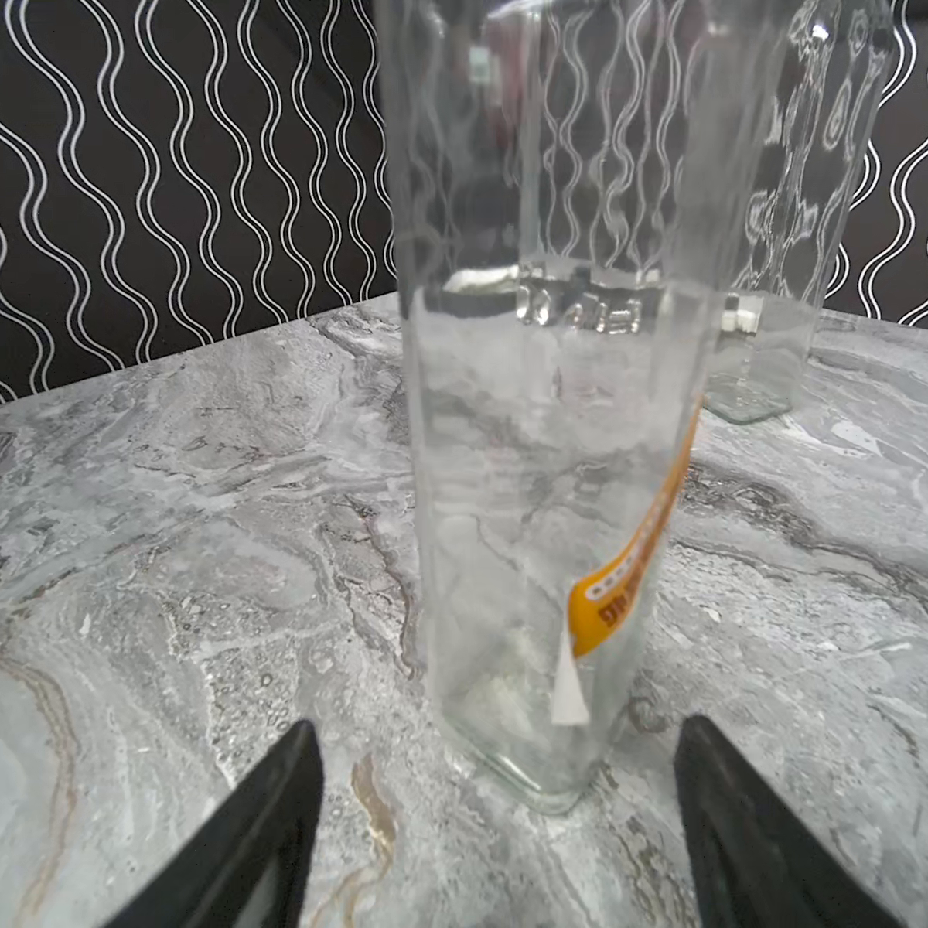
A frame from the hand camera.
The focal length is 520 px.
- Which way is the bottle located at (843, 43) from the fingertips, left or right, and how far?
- For the bottle located at (843, 43): 153 millimetres to the right.
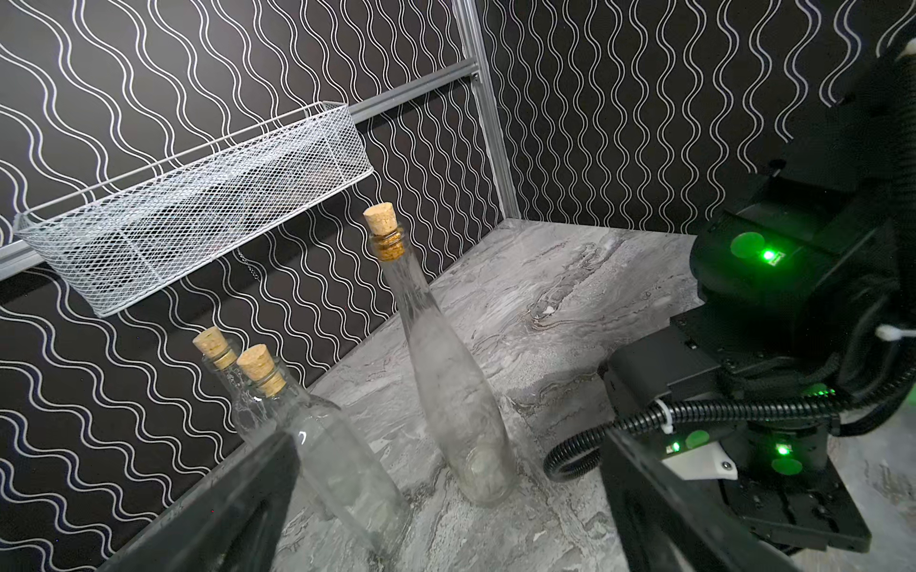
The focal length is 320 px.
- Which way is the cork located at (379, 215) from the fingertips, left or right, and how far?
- For the cork located at (379, 215): 50 millimetres to the left.
